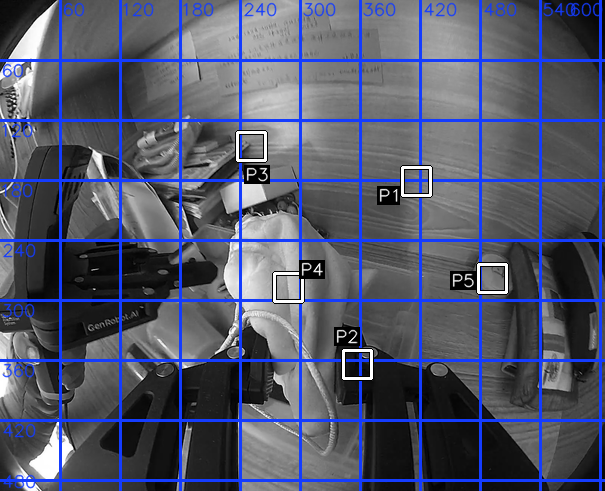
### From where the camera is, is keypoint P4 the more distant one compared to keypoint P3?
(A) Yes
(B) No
(B) No

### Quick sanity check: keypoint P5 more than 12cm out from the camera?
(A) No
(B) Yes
(B) Yes

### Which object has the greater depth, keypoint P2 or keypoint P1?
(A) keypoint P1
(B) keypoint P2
(A) keypoint P1

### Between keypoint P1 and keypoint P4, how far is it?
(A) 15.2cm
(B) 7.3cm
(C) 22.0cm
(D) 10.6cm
(C) 22.0cm

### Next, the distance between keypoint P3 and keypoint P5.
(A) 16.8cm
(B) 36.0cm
(B) 36.0cm

